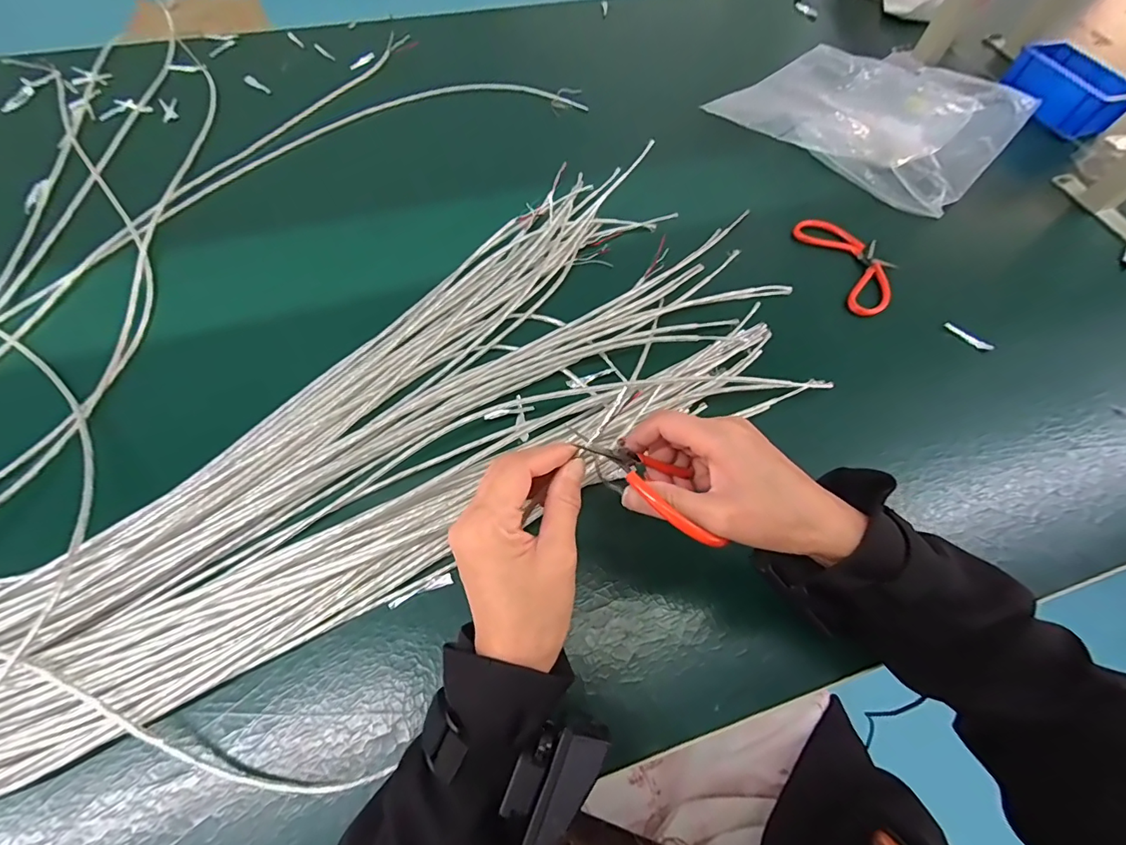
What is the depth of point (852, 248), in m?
0.524
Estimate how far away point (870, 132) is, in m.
0.621
